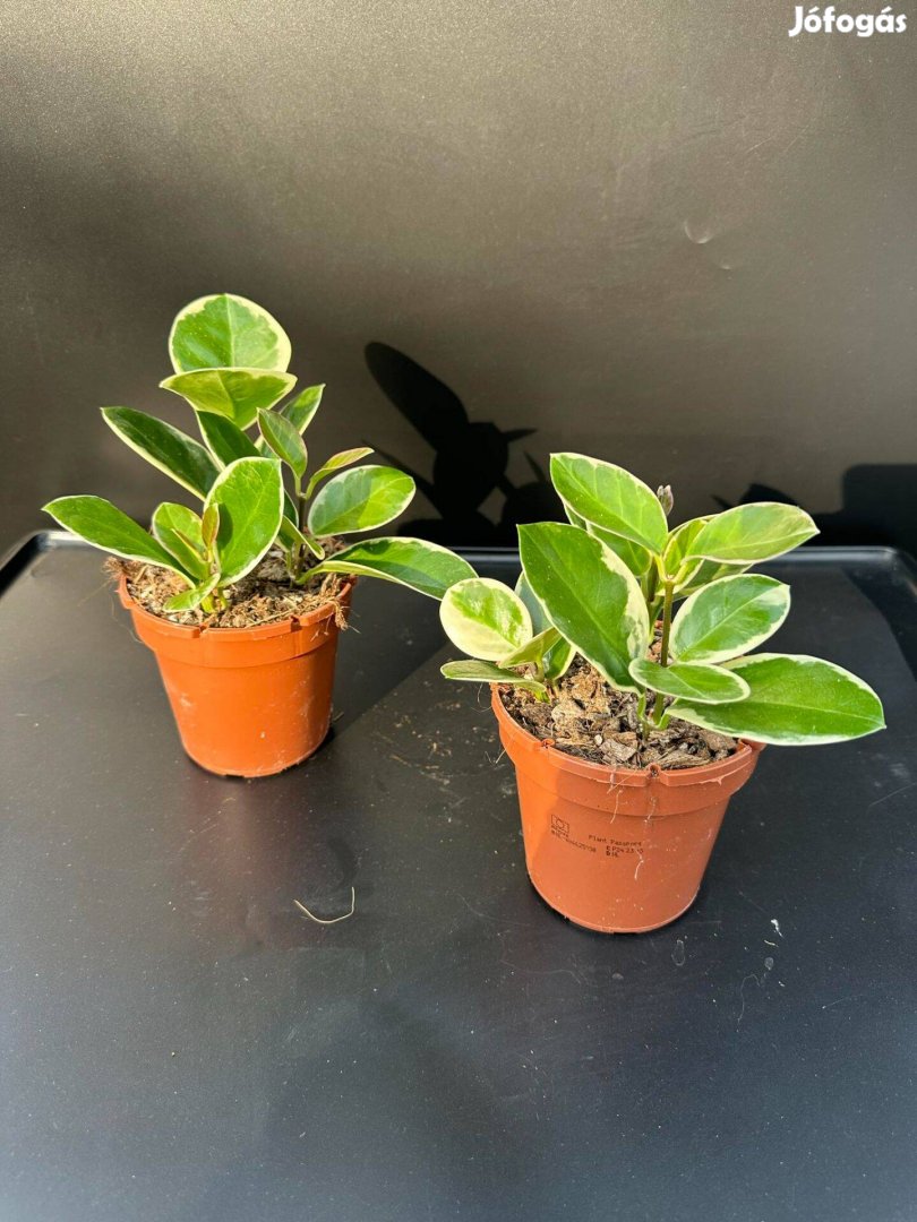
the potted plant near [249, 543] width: 182mm
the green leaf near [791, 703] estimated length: 78mm
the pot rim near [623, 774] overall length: 97mm
